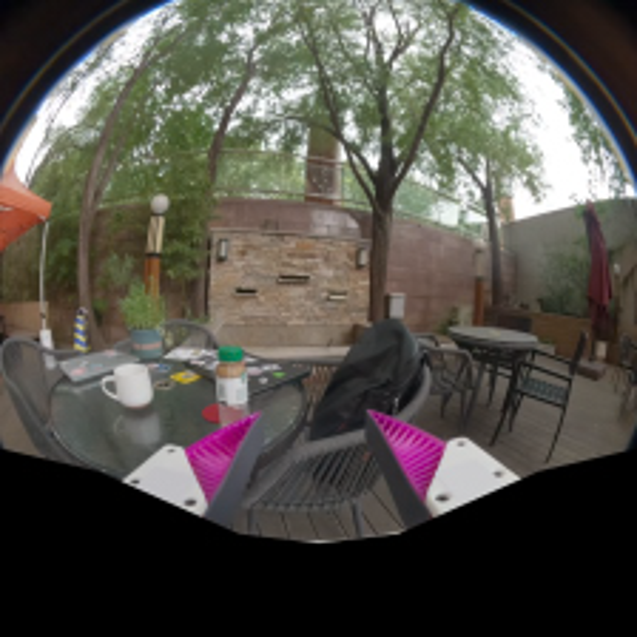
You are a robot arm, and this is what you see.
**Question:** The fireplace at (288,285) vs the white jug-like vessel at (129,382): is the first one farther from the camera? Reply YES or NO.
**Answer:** YES.

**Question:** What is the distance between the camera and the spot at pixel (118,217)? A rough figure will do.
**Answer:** 2.3 meters.

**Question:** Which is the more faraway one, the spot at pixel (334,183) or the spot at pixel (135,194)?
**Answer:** The spot at pixel (334,183).

